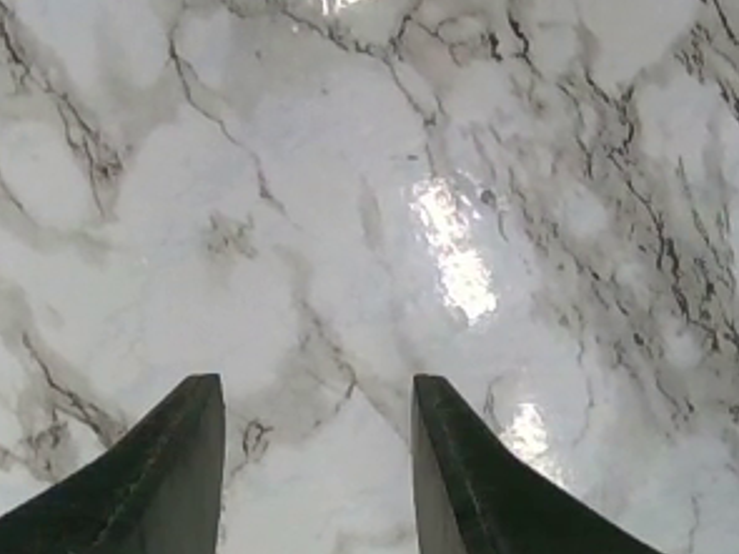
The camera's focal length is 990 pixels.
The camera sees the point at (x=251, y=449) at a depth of 293 mm.
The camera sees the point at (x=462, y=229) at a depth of 252 mm.
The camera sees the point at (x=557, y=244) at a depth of 246 mm.
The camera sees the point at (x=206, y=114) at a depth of 263 mm.
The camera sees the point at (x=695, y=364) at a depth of 246 mm.
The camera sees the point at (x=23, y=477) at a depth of 322 mm.
